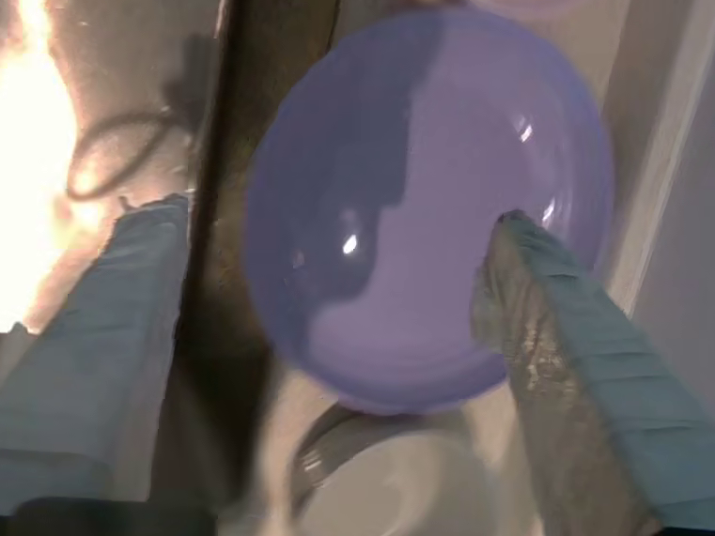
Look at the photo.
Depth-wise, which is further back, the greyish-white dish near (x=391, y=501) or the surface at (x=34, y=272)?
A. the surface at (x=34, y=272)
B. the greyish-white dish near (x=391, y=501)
A
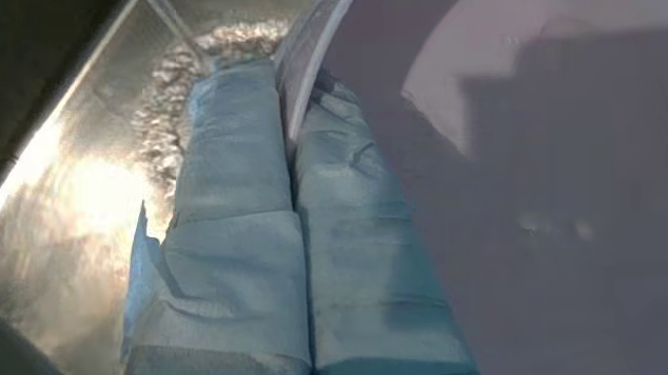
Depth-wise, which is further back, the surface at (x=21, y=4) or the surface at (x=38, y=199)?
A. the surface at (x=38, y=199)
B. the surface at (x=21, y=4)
A
